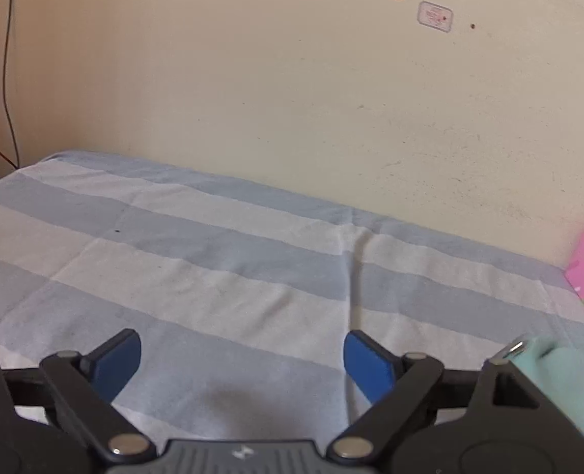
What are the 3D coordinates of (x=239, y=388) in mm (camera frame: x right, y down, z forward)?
(-24, 74, 175)

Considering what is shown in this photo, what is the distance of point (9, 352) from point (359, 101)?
0.358 meters

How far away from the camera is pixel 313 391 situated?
0.180m

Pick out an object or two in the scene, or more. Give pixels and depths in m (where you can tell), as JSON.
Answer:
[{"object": "pouch", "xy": [566, 393]}, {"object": "striped bedsheet", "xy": [199, 266], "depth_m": 0.258}]

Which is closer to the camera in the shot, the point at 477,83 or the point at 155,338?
the point at 155,338

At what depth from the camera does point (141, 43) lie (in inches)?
14.13

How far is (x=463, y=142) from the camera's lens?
1.175ft

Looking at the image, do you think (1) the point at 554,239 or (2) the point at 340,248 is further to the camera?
(1) the point at 554,239

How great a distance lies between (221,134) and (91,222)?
17.9 centimetres

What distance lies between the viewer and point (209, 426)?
0.500 feet

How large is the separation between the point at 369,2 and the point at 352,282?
261 mm

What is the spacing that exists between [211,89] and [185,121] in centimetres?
5.0

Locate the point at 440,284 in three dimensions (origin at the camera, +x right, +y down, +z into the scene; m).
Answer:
(0.123, 0.037, 0.294)

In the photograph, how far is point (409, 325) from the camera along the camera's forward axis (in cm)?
23.9

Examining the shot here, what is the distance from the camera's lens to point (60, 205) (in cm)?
29.6

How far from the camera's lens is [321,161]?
0.398 metres

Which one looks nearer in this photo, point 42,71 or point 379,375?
point 379,375

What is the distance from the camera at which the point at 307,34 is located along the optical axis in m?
0.336
